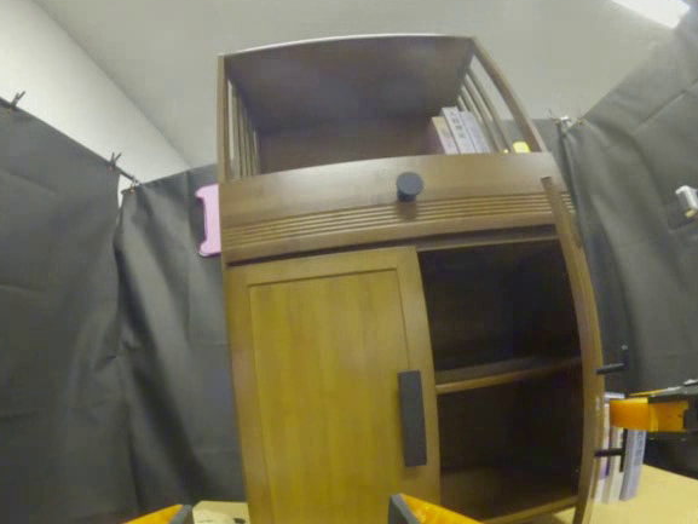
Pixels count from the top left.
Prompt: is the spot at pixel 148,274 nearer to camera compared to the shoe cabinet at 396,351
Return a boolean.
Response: false

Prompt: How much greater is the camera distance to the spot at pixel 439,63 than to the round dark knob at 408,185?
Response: Around 349 millimeters deeper.

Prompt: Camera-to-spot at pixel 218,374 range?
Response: It's 1389 millimeters away.

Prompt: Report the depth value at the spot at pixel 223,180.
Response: That's 665 millimeters.

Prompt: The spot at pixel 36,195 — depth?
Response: About 1122 millimeters from the camera.

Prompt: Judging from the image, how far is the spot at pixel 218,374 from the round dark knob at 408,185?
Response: Around 1183 millimeters, point to point.

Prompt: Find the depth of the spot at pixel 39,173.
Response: Depth: 1162 millimeters.

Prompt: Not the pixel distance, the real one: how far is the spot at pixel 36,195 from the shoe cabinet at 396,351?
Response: The distance is about 1455 millimeters.

